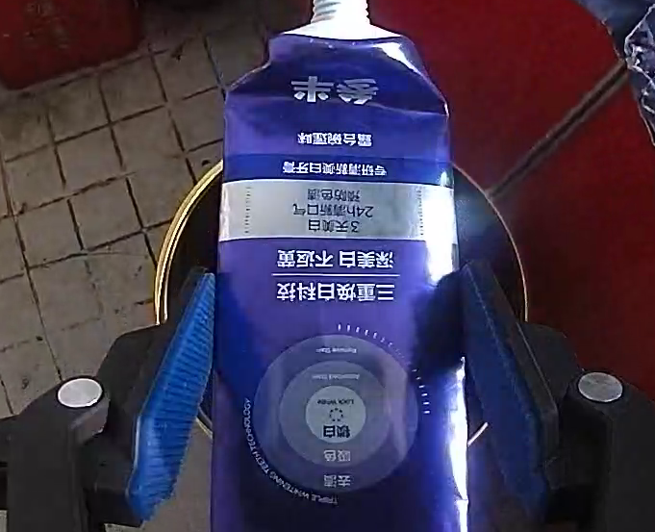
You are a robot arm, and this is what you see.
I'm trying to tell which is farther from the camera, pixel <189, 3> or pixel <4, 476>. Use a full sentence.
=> Of pixel <189, 3> and pixel <4, 476>, the one sitting further away is pixel <189, 3>.
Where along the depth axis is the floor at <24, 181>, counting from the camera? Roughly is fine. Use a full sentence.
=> The floor at <24, 181> lies at roughly 87cm from the camera.
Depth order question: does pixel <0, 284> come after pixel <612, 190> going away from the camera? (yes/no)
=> Yes.
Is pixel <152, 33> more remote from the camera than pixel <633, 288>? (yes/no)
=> Yes.
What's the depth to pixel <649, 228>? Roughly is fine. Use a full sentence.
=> Looking through the camera, pixel <649, 228> is about 35cm away.
